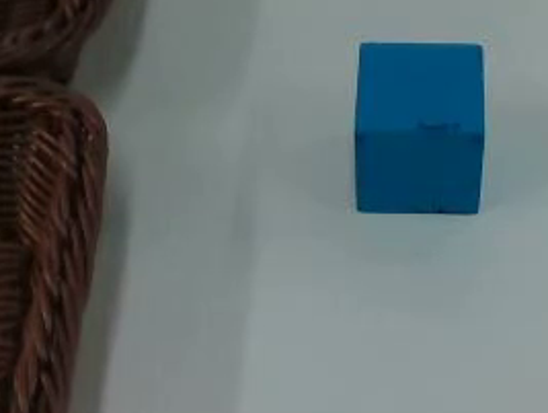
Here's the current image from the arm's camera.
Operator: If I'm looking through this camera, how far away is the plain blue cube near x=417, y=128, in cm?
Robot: 46.2 cm
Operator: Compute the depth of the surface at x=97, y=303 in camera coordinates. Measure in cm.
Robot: 48.0 cm
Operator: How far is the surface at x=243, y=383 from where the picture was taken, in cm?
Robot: 45.1 cm
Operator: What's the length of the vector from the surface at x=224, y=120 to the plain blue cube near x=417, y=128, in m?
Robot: 0.107 m
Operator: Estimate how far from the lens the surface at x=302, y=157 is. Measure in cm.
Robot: 52.1 cm
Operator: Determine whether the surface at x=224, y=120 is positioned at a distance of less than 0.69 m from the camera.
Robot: yes
